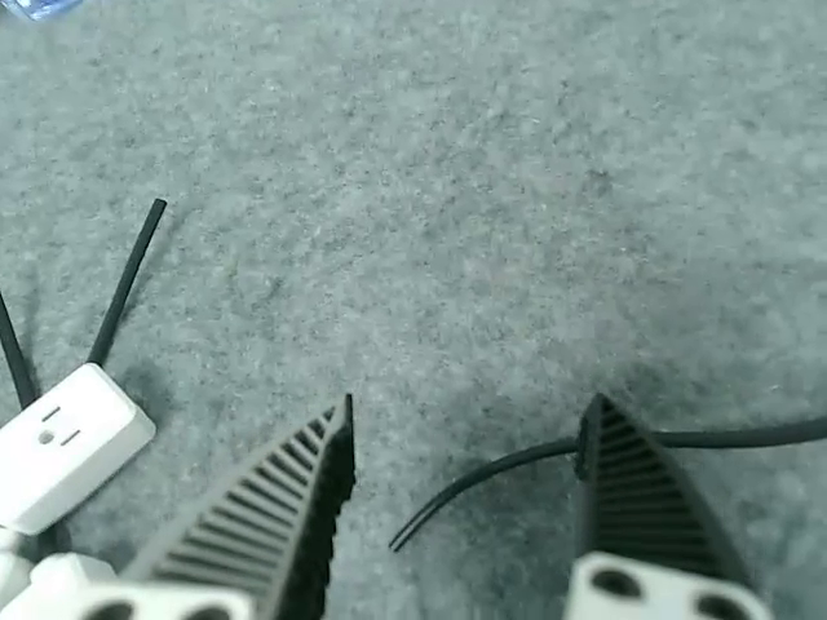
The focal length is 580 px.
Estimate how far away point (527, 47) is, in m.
0.258
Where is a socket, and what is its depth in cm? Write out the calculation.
Position in the image: (63, 442)
Edge pixels: (24, 410), (92, 493)
Apparent span = √((92 - 24)² + (493 - 410)²) = 107 px
Actual span ≈ 3.4 cm
Distance = focal length · actual span / apparent span = 580 · 3.4 / 107 = 18.4 cm
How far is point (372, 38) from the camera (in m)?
0.282
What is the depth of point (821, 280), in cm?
18.2
